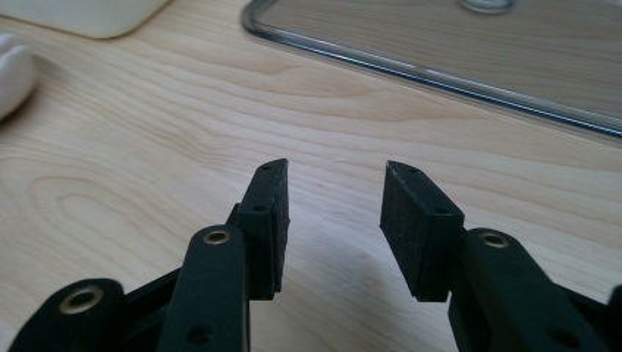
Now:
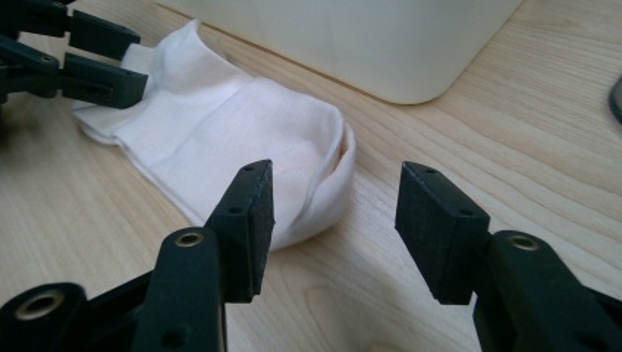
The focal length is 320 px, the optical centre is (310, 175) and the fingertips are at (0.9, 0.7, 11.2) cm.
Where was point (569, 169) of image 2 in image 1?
[207, 58]
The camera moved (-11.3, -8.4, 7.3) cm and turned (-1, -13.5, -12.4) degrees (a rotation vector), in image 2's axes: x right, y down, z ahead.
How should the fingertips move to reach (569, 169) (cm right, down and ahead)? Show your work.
Same point in image 1: (207, 58)
Lens distortion: small
Corrected for the turn = (207, 58) rotated by (1, 13.5, 12.4) degrees = (312, 45)
Parallax in x = 312 − 569 = -257 px
Pixels from centre = 312 − 310 = 2 px
Depth = (focal length × move right − pixels from centre × move ahead) ÷ parallax = (320 × (-11.3) − 2 × 7.3) ÷ (-257) = (-3616 − 14.6) ÷ (-257) = -3630.6 ÷ (-257) = 14.1 cm
Right of the camera ≈ 11.6 cm
Down from the camera ≈ -0.3 cm
From the fingertips = (right, down, depth) − fingertips = (11.6, -0.3, 14.1) − (0.9, 0.7, 11.2) = (10.7, -1.0, 2.9) cm
Would closing now pinch that exact spot? no
